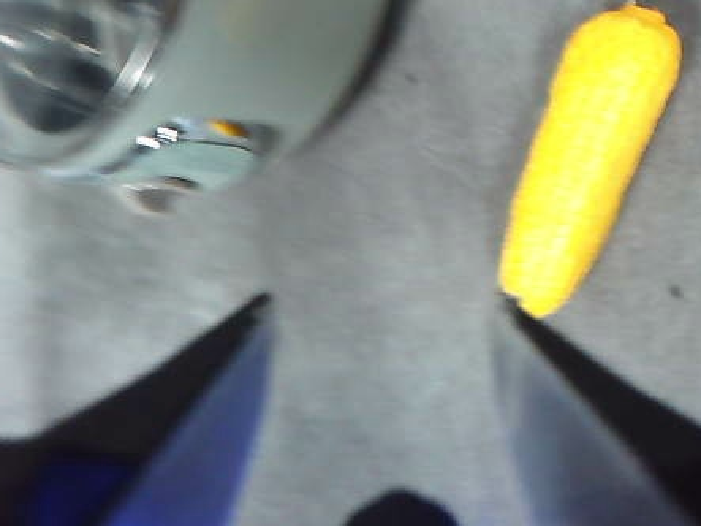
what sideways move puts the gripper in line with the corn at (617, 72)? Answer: right: 8.6 centimeters
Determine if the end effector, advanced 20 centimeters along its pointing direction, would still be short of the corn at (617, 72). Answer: nope
